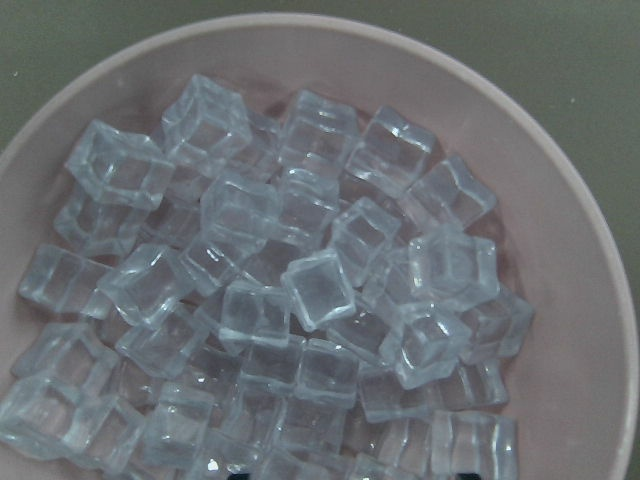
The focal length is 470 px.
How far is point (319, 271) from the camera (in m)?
0.183
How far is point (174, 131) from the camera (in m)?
0.169
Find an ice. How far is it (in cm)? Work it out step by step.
Pixel: (118, 167)
Edges: (108, 203), (130, 133)
Size in pixels = sqrt((130 - 108)^2 + (203 - 133)^2) = 73 px
Actual size: about 2.6 cm
Depth = focal length * actual size / size in pixels = 470 * 2.6 / 73 = 16.7 cm
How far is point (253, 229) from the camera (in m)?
0.183
